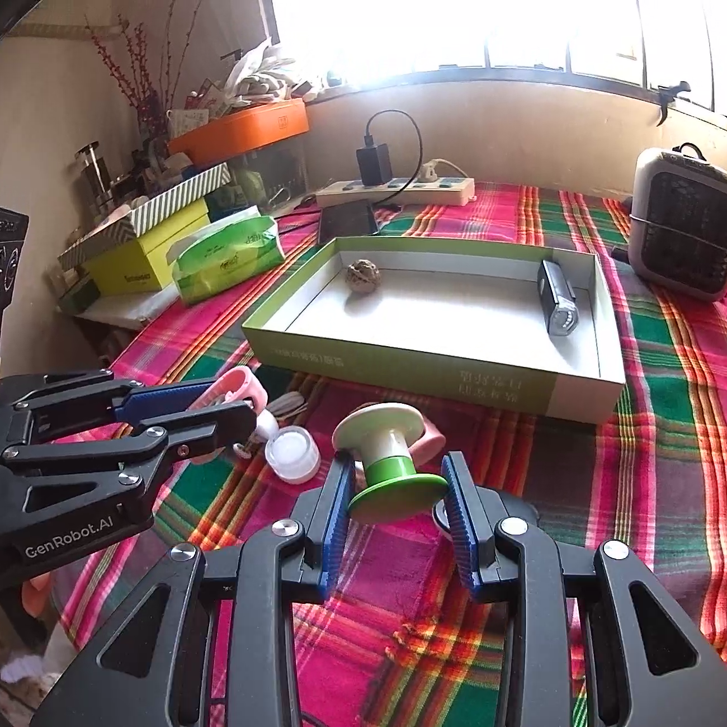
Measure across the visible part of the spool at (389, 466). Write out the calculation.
Actual span ~ 4.0 cm
Edges: (375, 404), (402, 518)
Span in pixels = sqrt((402 - 375)**2 + (518 - 404)**2) = 117 px
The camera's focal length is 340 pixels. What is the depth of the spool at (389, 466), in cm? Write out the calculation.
Depth = focal length * actual span / span in pixels = 340 * 4.0 / 117 = 11.6 cm
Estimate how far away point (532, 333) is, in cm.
22.9
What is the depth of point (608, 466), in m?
0.15
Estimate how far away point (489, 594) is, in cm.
6.6
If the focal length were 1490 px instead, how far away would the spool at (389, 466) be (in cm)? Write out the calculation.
Depth = focal length * actual span / span in pixels = 1490 * 4.0 / 117 = 50.9 cm
